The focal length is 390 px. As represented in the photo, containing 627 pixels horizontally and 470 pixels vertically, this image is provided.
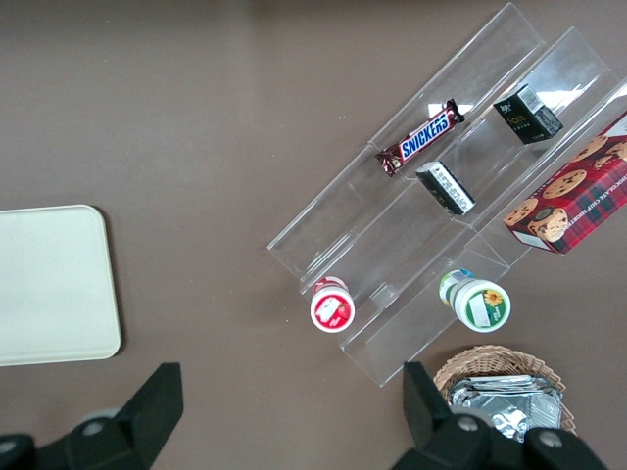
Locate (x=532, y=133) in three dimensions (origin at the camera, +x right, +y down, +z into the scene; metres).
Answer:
(0.257, -0.119, 0.473)

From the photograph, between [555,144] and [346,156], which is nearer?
[555,144]

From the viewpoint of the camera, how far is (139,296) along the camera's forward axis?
0.626 meters

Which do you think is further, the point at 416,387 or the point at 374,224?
the point at 374,224

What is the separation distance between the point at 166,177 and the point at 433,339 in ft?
1.569

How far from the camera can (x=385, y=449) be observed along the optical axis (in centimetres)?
65.0

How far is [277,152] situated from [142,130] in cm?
20.9

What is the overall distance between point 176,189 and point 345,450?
50.7 centimetres

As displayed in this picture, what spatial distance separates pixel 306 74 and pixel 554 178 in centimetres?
36.7

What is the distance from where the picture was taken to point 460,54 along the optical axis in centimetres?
58.2

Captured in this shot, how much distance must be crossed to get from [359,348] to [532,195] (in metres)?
0.329

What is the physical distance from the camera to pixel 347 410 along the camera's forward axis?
0.640 meters

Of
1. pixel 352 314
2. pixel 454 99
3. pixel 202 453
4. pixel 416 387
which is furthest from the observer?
pixel 202 453

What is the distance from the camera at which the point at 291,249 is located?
0.614 metres

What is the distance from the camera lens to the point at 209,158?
1.970 feet

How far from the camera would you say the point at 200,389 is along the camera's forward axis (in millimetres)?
640

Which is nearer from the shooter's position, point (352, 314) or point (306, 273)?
point (352, 314)

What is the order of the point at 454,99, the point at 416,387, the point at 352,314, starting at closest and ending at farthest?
the point at 416,387, the point at 352,314, the point at 454,99

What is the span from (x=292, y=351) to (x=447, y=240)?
0.988 feet

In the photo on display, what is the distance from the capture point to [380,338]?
59.0 cm

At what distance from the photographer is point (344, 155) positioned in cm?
60.1

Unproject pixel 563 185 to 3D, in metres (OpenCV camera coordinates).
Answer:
(0.250, -0.048, 0.400)

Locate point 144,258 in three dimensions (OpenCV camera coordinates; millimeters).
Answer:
(-278, 43, 620)
